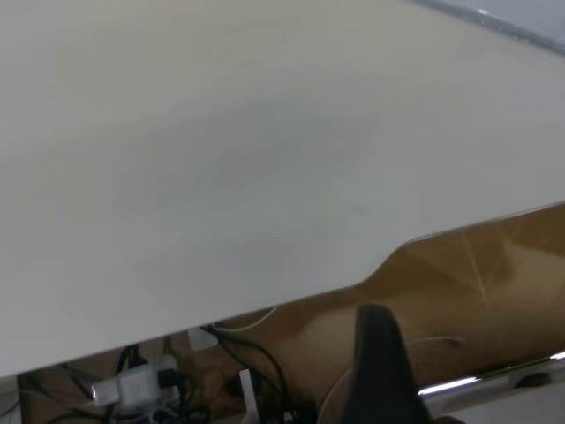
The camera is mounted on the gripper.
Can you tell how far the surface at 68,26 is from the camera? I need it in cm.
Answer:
50.2
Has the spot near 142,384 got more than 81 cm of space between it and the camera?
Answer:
Yes.
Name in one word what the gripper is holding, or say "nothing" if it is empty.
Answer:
Nothing
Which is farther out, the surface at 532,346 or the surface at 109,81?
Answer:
surface at 532,346
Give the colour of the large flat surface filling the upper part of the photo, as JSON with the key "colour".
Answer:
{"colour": "white"}
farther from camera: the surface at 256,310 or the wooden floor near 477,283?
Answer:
wooden floor near 477,283
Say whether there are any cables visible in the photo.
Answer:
Yes, there are.
